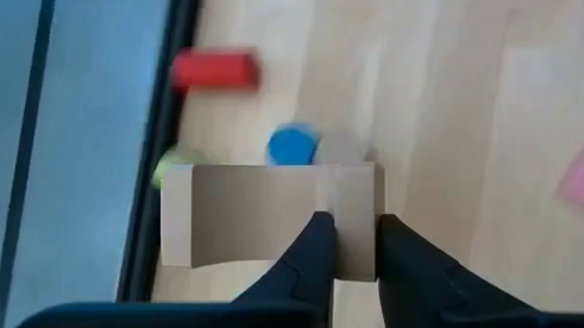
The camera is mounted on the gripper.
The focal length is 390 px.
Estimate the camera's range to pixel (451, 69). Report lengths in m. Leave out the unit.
0.261
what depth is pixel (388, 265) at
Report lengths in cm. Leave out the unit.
8.4
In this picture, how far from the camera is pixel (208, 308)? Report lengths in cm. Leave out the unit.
3.6
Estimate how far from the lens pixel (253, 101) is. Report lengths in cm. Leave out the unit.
30.6
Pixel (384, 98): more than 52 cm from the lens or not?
No.
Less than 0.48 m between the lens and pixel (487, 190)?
Yes.
